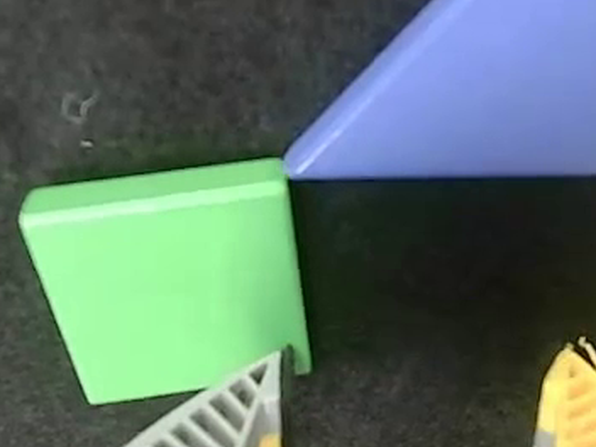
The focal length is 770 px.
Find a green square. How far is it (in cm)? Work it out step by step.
Position in the image: (170, 270)
Endpoints: (47, 299), (297, 265)
Size in the image = √((297 − 47)² + (299 − 265)²) = 252 px
True size ≈ 3.6 cm
Distance from the camera = focal length × true size / size in the image = 770 × 3.6 / 252 = 11.0 cm
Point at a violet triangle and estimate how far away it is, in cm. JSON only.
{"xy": [535, 49], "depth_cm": 9.1}
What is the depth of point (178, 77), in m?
0.10
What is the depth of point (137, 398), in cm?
13.1
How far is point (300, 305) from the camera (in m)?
0.11
